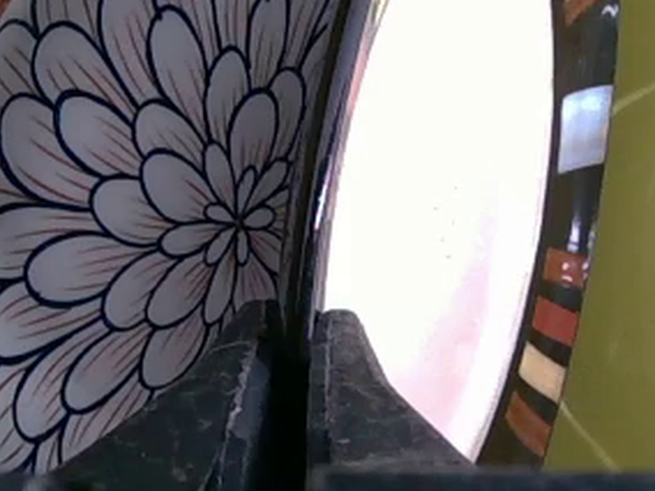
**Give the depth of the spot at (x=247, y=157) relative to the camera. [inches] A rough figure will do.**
Depth: 9 inches.

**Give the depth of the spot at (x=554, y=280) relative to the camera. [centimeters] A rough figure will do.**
Maybe 26 centimeters.

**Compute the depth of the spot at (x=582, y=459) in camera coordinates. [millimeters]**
About 330 millimeters from the camera.

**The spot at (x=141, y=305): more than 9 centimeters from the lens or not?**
Yes.

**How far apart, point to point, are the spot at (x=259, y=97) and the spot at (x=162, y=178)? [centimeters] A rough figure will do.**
My estimate is 4 centimeters.

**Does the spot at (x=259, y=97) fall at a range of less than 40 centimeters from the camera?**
Yes.

